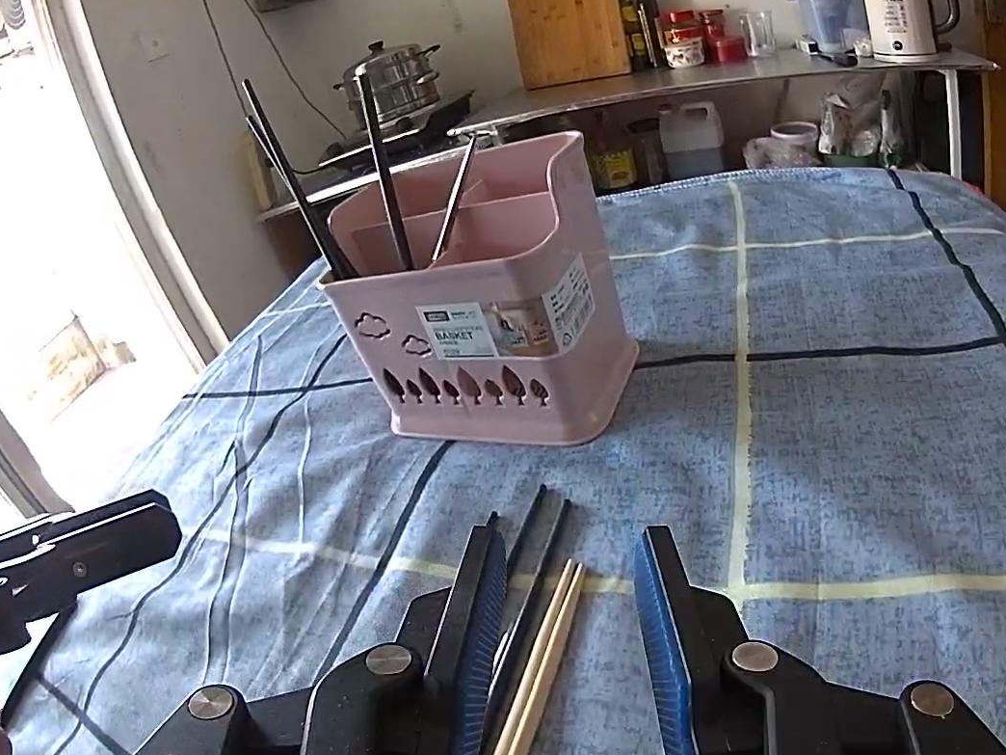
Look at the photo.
Taking the white electric kettle as the fixed target, in which direction, right or left, must the pink chopstick basket at <507, 339> travel within the frame?

right

On the screen, to get to the pink chopstick basket at <507, 339>, which vertical direction does the white electric kettle need to take?

down

Is the pink chopstick basket at <507, 339> too big across to fit between gripper fingers set to 90 millimeters?

yes

The white electric kettle is fixed. To meet it, should the pink chopstick basket at <507, 339> go farther from the camera or closer to the camera? Reply with one of those two words.

farther

